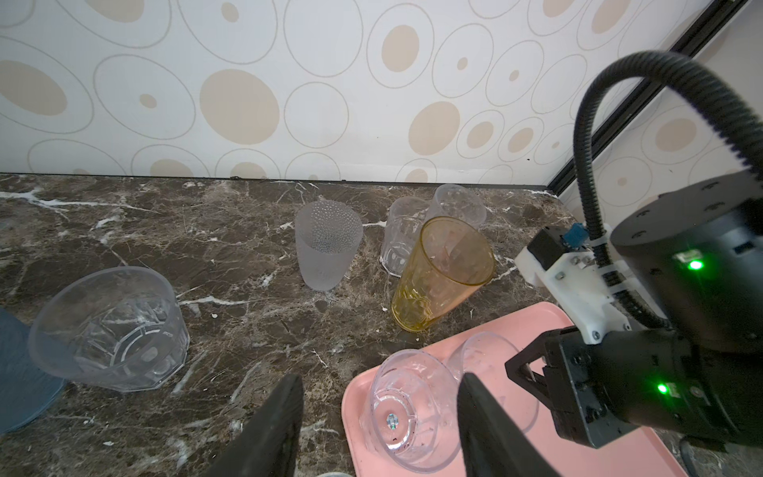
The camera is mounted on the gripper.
### If the camera were rotated 180 degrees about its viewing axis, would the tall amber-yellow translucent tumbler at (438,285) appear to the left of the gripper?
a: yes
b: no
a

### Should a stitched panorama frame go on the left or right edge to reveal more space on the frosted whitish dimpled tumbler at (327,224)'s side of the gripper?
a: right
b: left
b

### Is the gripper's right side, from the camera's view, the side facing the frosted whitish dimpled tumbler at (327,224)?
a: no
b: yes
a

